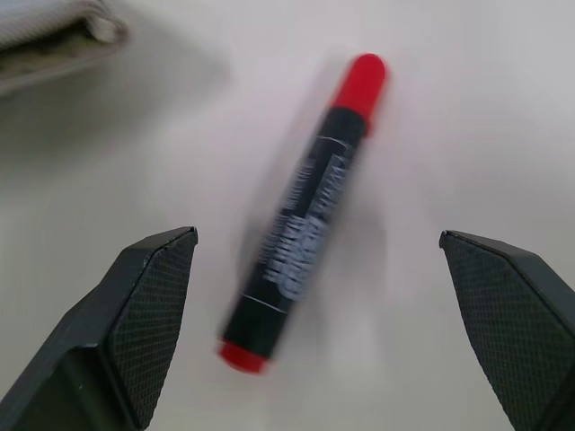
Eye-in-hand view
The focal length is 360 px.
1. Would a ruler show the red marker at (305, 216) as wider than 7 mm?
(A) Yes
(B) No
(A) Yes
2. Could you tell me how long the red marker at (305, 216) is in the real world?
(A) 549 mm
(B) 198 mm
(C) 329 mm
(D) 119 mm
(D) 119 mm
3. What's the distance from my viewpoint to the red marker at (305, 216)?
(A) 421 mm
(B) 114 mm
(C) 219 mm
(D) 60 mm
(B) 114 mm
